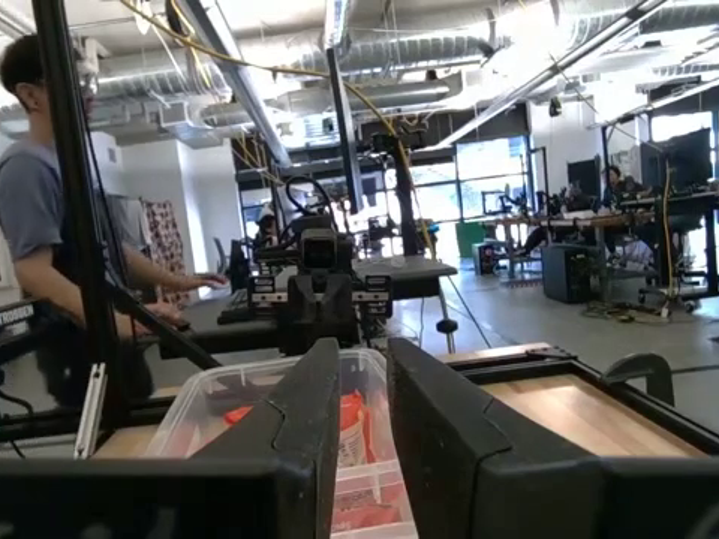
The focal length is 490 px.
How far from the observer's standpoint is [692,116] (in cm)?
568.8

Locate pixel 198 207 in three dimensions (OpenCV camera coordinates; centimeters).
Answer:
(-180.1, -69.2, 531.4)

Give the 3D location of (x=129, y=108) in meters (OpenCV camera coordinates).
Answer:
(-2.380, -1.666, 4.859)

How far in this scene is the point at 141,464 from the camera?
0.111ft

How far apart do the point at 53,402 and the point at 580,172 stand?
566.9 cm

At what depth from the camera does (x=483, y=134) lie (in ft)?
19.542

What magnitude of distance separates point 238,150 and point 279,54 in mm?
1241

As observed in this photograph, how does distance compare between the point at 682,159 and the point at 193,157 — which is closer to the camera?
the point at 682,159

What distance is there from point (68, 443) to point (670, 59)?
22.521 feet

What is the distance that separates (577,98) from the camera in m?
5.717

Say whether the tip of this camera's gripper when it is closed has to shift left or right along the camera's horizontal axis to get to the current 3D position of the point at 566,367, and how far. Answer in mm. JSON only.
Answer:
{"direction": "right", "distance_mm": 323}

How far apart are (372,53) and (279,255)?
4583 mm

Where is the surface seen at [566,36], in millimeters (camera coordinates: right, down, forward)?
(1982, -2239, 4832)

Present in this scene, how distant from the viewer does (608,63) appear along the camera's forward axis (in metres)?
5.687

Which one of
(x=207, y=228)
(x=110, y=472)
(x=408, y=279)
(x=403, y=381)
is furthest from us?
(x=207, y=228)

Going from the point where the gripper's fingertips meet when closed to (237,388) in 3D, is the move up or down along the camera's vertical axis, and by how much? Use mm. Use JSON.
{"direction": "down", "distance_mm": 105}

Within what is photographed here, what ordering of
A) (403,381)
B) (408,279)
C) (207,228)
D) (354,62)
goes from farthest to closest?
(207,228)
(354,62)
(408,279)
(403,381)

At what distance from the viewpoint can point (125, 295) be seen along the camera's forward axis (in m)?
0.723

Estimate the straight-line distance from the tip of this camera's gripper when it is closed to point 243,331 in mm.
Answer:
1036

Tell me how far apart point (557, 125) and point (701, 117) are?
1.518m

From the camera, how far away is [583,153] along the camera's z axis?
228.44 inches

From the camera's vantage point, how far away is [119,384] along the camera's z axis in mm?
730

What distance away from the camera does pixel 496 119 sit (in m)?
5.951

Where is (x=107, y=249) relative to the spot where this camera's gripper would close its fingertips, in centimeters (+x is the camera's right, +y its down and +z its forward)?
(-38.6, -5.0, 60.2)

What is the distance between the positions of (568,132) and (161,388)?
5948 millimetres

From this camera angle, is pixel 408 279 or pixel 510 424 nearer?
pixel 510 424

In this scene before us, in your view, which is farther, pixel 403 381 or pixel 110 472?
pixel 403 381
